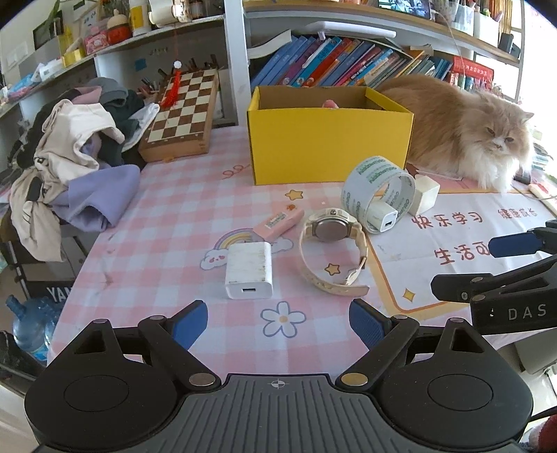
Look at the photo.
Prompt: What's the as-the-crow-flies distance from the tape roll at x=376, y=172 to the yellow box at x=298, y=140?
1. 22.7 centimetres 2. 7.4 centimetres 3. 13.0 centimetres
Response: 3.

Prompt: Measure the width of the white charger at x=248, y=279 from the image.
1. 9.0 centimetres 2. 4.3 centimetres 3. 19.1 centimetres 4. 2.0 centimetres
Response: 2.

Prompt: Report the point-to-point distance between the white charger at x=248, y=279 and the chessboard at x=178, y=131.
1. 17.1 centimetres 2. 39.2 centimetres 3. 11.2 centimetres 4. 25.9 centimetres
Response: 2.

